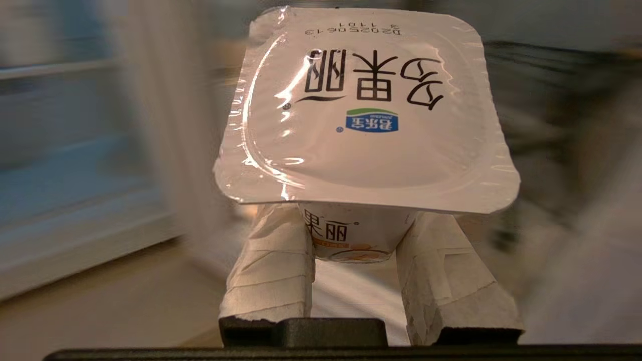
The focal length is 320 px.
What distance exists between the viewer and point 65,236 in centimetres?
34.1

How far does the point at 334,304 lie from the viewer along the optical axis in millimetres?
285

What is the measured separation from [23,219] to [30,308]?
9.4 cm

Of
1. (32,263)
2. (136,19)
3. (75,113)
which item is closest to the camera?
(136,19)

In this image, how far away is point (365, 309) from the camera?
0.27m

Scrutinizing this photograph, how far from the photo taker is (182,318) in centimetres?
33.3

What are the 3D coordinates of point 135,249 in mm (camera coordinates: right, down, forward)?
(-218, 79, 379)

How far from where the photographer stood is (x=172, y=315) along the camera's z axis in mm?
335

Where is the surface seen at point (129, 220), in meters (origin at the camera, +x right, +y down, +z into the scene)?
(-0.216, 0.043, 0.363)

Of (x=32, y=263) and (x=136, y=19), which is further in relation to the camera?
(x=32, y=263)

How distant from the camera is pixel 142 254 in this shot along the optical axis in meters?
0.39

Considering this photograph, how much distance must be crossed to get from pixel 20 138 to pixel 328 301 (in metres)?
0.47

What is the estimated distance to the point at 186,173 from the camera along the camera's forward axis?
29.8 centimetres

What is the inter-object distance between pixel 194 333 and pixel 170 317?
33mm

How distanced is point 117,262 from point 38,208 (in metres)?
0.10

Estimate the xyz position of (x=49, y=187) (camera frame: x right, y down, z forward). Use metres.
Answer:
(-0.329, 0.007, 0.392)

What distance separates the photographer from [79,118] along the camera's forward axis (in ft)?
1.53

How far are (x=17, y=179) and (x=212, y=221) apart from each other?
279 mm

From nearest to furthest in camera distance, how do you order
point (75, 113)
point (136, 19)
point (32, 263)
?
point (136, 19) < point (32, 263) < point (75, 113)

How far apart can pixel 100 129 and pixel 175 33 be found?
1.155 feet

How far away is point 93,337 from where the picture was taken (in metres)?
0.31

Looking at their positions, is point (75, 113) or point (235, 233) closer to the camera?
point (235, 233)

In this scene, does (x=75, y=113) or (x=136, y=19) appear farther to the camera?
(x=75, y=113)
